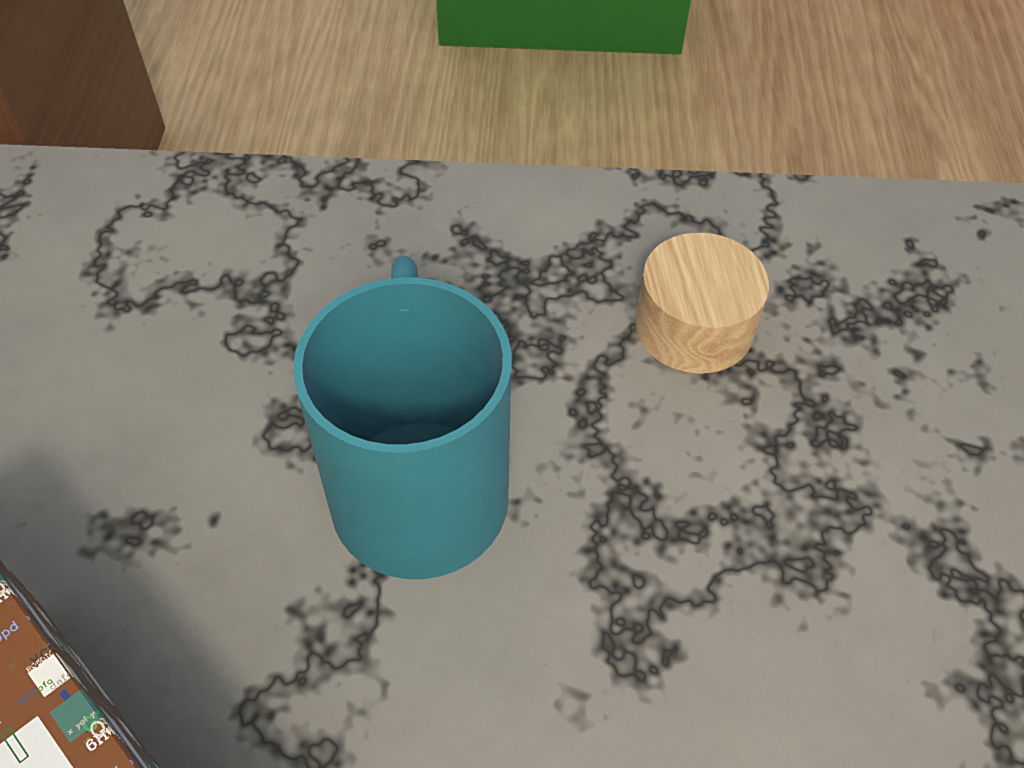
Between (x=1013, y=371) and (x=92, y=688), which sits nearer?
(x=92, y=688)

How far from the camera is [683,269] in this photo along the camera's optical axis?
1.522 ft

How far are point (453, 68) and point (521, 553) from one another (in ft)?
4.629

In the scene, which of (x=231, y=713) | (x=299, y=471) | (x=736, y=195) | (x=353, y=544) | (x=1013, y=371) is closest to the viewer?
(x=231, y=713)

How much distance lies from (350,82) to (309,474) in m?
1.354

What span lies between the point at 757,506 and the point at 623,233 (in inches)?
6.37

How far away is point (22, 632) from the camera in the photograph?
0.984 ft

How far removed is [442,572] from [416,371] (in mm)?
81

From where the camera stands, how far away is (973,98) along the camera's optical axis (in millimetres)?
1674

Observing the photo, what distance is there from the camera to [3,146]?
0.553m

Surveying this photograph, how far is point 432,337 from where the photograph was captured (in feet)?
1.310

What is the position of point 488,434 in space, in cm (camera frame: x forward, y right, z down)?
(35.2, -0.8, 1.7)

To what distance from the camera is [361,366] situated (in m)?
0.404

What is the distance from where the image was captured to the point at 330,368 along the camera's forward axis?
38.7cm

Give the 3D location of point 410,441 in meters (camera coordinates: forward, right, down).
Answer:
(0.445, -0.043, 0.025)

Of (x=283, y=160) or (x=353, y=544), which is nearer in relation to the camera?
(x=353, y=544)

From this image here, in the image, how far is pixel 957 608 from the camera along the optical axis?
408 millimetres
